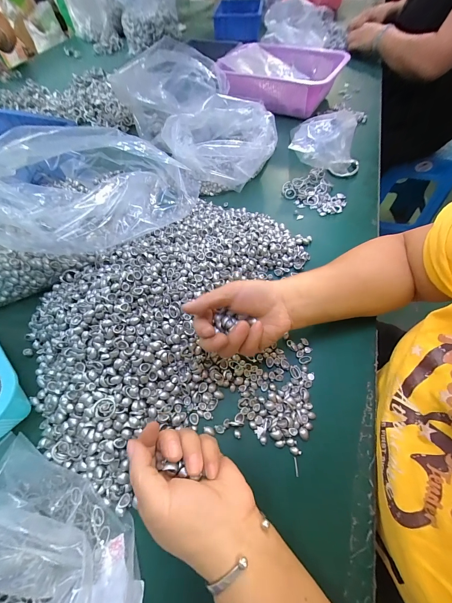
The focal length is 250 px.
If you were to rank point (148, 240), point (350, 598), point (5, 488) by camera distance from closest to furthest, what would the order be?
1. point (350, 598)
2. point (5, 488)
3. point (148, 240)

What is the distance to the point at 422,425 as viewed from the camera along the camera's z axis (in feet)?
0.675

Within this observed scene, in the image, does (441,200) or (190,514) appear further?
(441,200)

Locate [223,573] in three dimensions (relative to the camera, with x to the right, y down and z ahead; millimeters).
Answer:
(-2, 178, 156)

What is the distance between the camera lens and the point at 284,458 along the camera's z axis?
0.840 feet

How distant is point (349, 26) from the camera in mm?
730

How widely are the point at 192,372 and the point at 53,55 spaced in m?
1.175

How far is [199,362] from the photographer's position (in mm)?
300

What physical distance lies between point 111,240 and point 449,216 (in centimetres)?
42.5

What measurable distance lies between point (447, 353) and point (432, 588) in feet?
0.524

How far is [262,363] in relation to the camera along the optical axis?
1.008 ft

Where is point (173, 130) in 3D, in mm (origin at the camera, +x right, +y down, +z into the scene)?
(-93, -305, 460)

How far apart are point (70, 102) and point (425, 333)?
96.4 centimetres

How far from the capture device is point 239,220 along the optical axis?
42.4cm

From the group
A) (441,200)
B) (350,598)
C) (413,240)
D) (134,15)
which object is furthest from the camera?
(441,200)

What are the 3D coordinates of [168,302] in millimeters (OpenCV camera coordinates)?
(-74, 2, 321)

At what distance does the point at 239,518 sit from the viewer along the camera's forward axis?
176 millimetres

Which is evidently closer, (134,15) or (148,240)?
(148,240)

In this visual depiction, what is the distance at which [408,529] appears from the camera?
0.562 ft

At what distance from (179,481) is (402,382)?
216 mm

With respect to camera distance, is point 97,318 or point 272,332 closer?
point 272,332

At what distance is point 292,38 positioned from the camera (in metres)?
0.628

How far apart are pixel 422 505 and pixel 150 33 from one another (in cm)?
136.9
